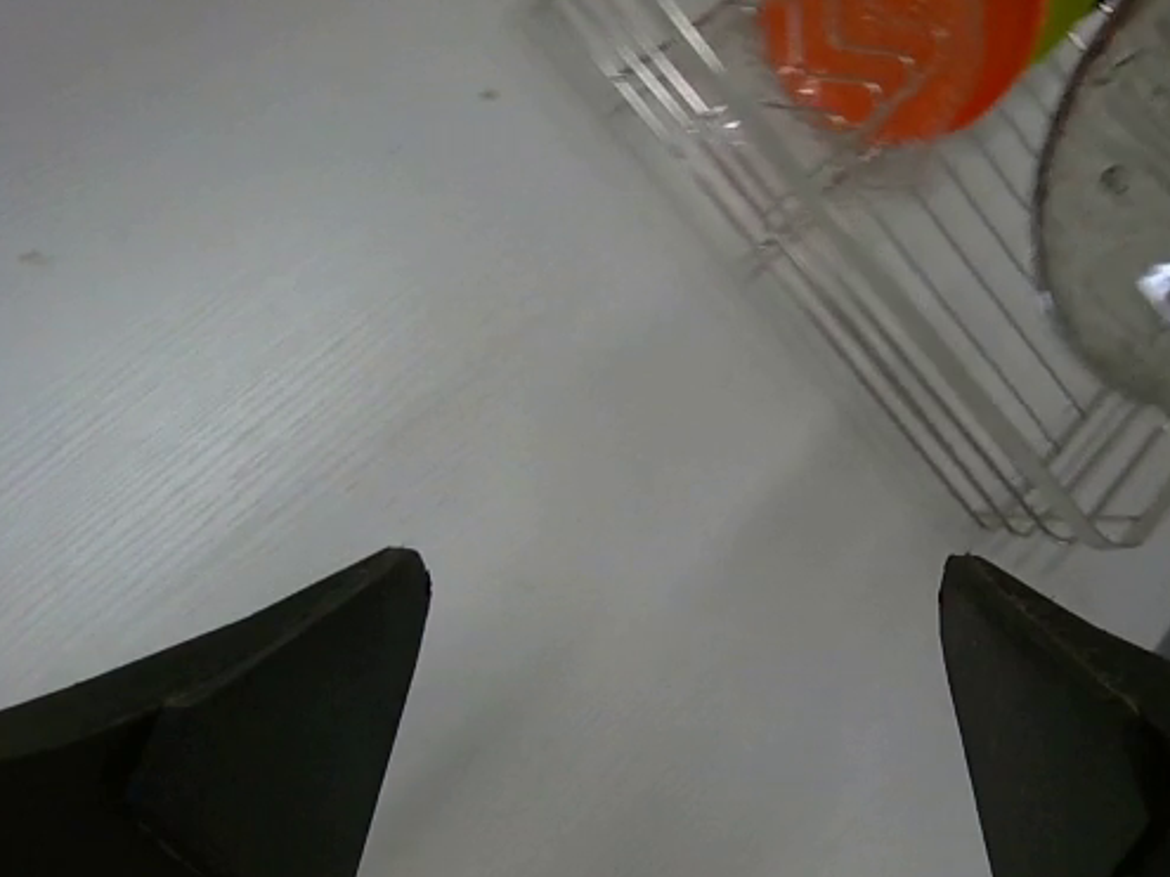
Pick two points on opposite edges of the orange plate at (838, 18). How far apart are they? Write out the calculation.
Actual span ≈ 11.4 cm
Endpoints: (761, 27), (979, 3)
Span in the image = √((979 − 761)² + (27 − 3)²) = 219 px
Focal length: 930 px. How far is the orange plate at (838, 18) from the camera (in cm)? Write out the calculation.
Distance = focal length × actual span / span in the image = 930 × 11.4 / 219 = 48.4 cm
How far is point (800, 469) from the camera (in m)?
0.483
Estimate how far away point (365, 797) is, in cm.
12.7
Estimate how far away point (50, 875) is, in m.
0.069
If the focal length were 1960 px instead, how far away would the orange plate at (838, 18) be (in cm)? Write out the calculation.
Distance = focal length × actual span / span in the image = 1960 × 11.4 / 219 = 102.0 cm
